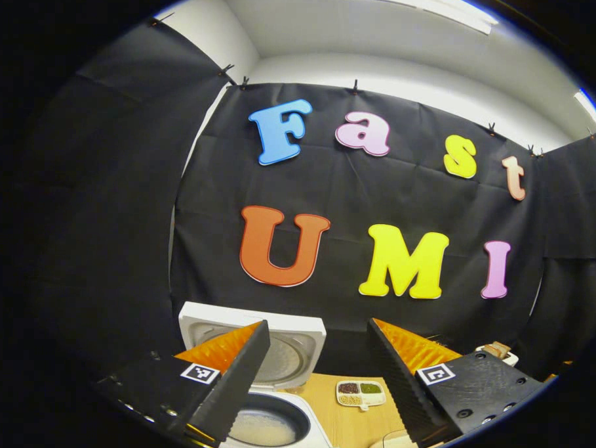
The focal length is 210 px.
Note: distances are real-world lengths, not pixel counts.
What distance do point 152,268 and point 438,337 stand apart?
114.5 cm

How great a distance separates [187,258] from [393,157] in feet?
2.96

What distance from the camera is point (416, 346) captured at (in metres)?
0.09

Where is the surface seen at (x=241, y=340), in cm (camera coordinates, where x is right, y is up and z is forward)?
(-3.8, -8.1, 11.0)

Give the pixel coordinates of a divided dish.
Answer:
(360, 393)

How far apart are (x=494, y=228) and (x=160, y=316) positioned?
1441 mm

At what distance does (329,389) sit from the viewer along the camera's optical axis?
1.563ft

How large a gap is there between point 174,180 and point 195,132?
0.24 meters

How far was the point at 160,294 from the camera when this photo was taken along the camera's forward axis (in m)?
0.64

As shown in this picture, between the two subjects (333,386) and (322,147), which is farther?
(322,147)

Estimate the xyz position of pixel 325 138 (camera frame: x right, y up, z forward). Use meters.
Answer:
(0.098, 0.384, 0.760)

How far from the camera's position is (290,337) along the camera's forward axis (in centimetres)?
27.1

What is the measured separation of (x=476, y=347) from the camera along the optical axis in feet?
1.67

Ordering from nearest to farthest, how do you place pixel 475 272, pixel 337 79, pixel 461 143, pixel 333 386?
pixel 333 386 < pixel 475 272 < pixel 461 143 < pixel 337 79

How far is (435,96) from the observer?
721mm

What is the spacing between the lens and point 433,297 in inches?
24.62

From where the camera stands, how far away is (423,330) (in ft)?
2.00

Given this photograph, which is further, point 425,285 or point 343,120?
point 343,120
